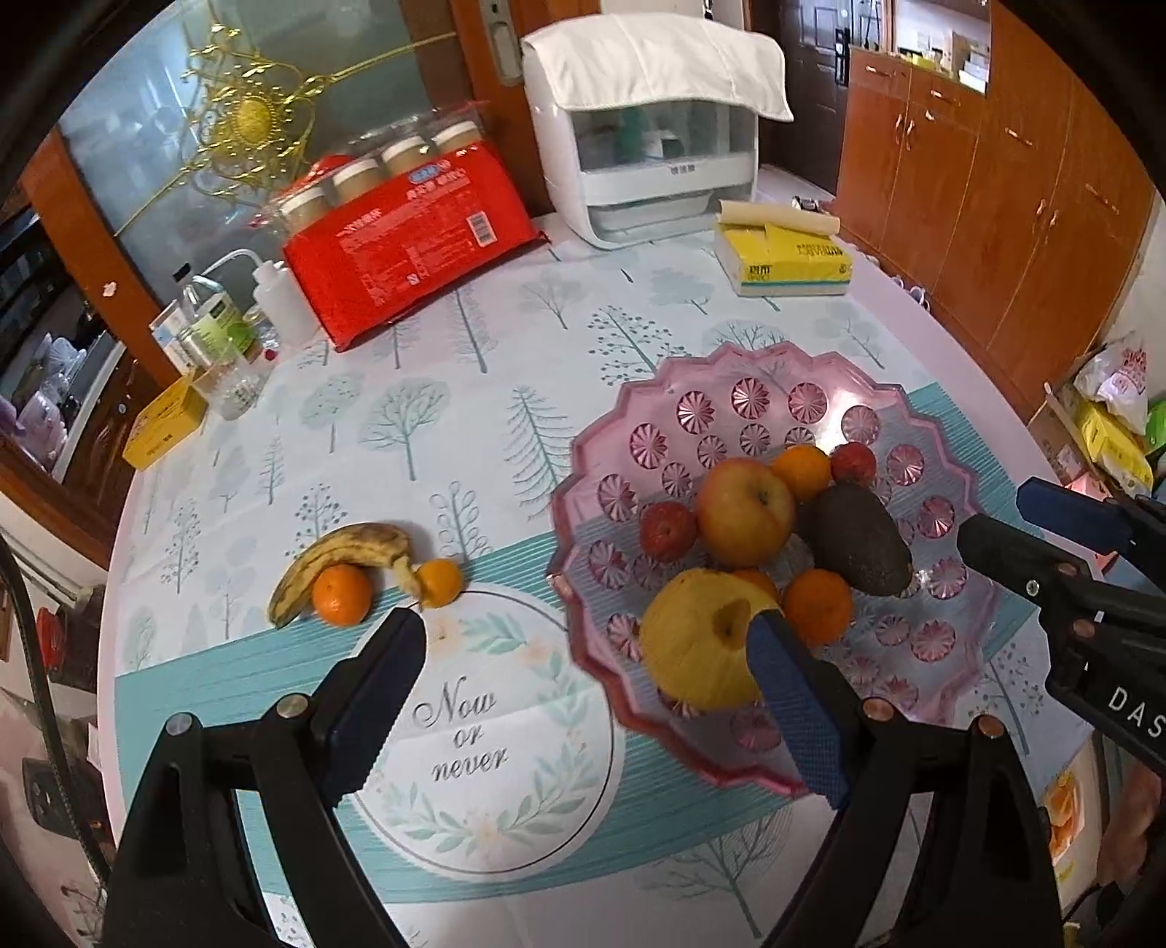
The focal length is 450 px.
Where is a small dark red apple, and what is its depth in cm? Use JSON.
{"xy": [665, 524], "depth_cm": 24.5}
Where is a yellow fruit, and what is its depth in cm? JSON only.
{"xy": [694, 626], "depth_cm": 18.1}
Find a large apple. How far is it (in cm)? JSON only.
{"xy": [742, 502], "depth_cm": 23.4}
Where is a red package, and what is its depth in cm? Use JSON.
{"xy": [439, 222], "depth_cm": 42.3}
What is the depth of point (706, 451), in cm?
29.6
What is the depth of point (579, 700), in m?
0.250
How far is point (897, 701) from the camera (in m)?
0.175
